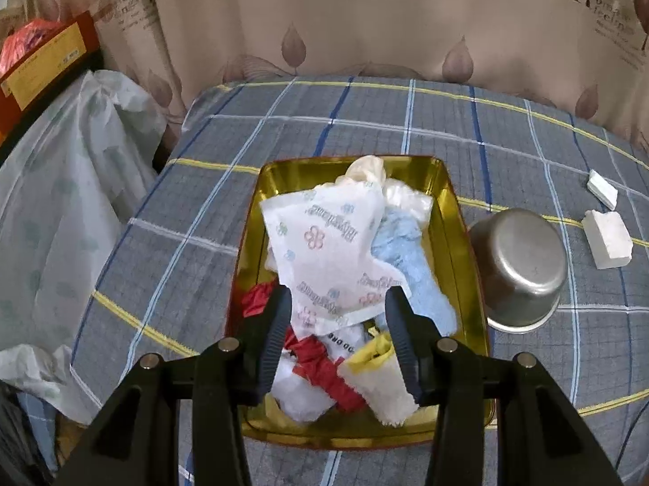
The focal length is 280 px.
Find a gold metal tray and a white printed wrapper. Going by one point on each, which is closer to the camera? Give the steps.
Gold metal tray: at (452, 261), depth: about 21.3 cm
White printed wrapper: at (320, 231), depth: about 17.2 cm
Compare the depths: 17.2 < 21.3
Closer to the camera: white printed wrapper
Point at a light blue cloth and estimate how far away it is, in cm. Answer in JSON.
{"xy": [398, 239], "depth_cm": 20.3}
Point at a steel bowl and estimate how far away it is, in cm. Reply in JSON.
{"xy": [519, 251], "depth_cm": 19.1}
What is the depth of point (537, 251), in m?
0.19
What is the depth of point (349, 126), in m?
0.36
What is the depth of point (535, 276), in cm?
17.8
